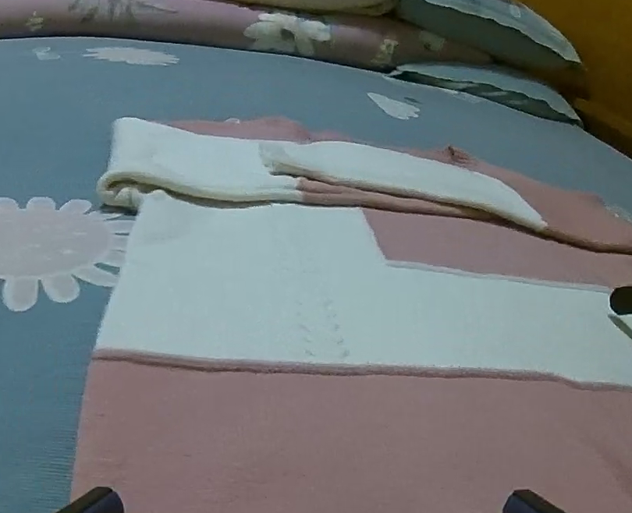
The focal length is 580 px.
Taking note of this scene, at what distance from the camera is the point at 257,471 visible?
0.627ft

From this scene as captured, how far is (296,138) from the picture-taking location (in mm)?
510

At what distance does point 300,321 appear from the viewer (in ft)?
0.902

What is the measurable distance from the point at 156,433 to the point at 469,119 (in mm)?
761

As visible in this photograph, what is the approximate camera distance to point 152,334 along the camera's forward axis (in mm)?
241

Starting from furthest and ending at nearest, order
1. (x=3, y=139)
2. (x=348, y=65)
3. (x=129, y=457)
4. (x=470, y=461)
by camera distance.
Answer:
(x=348, y=65) > (x=3, y=139) > (x=470, y=461) > (x=129, y=457)

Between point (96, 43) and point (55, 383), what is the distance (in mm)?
827

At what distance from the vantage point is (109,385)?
8.21 inches

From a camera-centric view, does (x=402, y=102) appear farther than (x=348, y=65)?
No

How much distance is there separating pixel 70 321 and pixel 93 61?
62.3cm

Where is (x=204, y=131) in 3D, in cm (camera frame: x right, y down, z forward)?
(-9.7, -11.3, 50.2)

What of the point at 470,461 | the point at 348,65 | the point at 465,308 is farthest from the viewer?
the point at 348,65

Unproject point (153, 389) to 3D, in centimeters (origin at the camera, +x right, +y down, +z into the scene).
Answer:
(-6.3, 5.0, 21.3)

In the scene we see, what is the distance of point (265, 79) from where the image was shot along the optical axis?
31.36 inches

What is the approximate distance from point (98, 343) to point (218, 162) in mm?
219

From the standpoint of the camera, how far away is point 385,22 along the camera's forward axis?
1.110 meters

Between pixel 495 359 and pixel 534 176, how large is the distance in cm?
42.0

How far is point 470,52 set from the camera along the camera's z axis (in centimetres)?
113.1

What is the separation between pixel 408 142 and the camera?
62.6cm

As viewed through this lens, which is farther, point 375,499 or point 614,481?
point 614,481

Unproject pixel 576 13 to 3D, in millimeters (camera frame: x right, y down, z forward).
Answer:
(628, -620, 1237)

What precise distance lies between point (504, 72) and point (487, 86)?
0.089 meters

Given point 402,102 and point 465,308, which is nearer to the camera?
point 465,308
